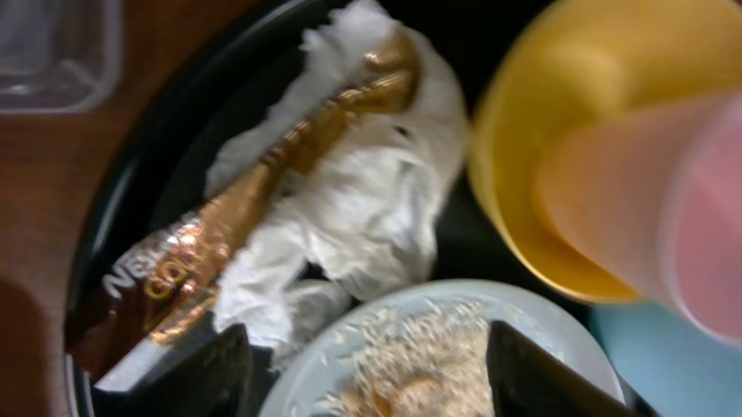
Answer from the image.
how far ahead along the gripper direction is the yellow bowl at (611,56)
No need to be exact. ~10 cm
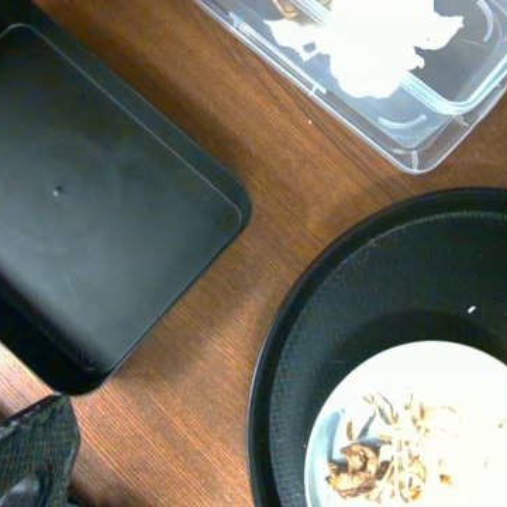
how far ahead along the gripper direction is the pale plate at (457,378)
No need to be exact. ~20 cm
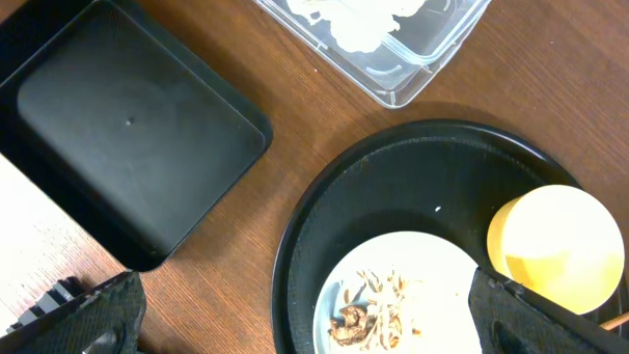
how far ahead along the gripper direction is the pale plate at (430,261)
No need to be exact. ~20 cm
